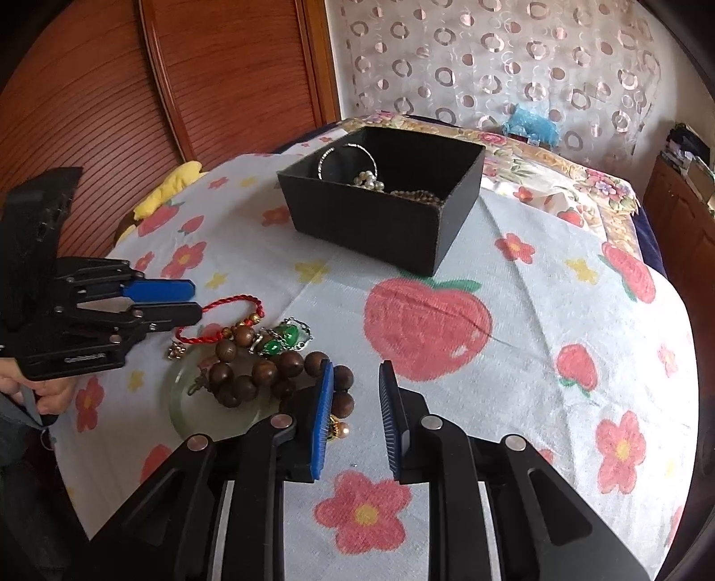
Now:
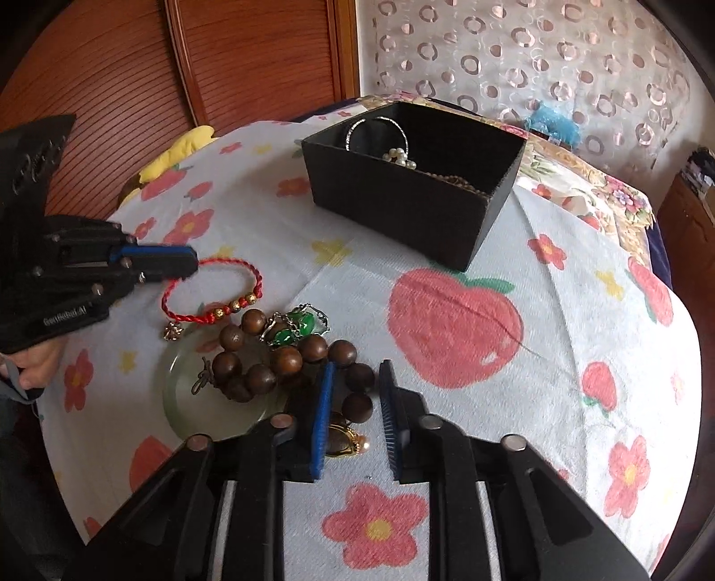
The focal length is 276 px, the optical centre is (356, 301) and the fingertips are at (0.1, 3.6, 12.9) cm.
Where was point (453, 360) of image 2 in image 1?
[424, 356]
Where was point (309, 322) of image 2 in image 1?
[293, 333]
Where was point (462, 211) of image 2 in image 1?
[422, 223]
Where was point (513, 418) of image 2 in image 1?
[487, 404]
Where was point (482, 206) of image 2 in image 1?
[437, 216]
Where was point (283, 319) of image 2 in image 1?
[269, 332]
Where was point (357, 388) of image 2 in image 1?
[338, 387]
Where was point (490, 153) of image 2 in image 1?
[450, 165]
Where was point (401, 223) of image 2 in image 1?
[371, 239]
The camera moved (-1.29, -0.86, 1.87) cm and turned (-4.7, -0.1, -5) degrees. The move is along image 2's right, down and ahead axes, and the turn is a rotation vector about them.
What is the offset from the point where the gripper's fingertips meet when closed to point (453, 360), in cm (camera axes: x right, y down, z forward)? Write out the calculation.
In image 1: (424, 356)
Lens distortion: too large to triangulate
Depth ≈ 13.0 cm
Right of the camera ≈ 4.9 cm
Down from the camera ≈ 3.0 cm
From the fingertips = (right, down, depth) − fingertips = (4.9, 3.0, 13.0) − (0.1, 3.6, 12.9) = (4.8, -0.6, 0.1) cm
Between the fingers? maybe
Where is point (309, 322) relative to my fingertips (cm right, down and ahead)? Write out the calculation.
In image 1: (293, 333)
Lens distortion: small
With the camera's turn undone = (293, 333) rotated by (4.7, 0.1, 5) degrees = (292, 305)
Disparity in x = 292 − 309 = -17 px
Pixels from centre = 292 − 356 = -64 px
Depth = (focal length × move right − pixels from centre × move ahead) / disparity = (276 × (-1.29) − (-64) × 1.87) / (-17) = (-356.04 − (-119.68)) / (-17) = -236.36 / (-17) = 13.9 cm
Right of the camera = (x − centre x) × depth / focal length = (309 − 356) × 13.9 / 276 = -2.4 cm
Down from the camera = (y − centre y) × depth / focal length = (322 − 301) × 13.9 / 276 = 1.1 cm
From the fingertips = (right, down, depth) − fingertips = (-2.4, 1.1, 13.9) − (0.1, 3.6, 12.9) = (-2.5, -2.5, 1.0) cm
Between the fingers? no
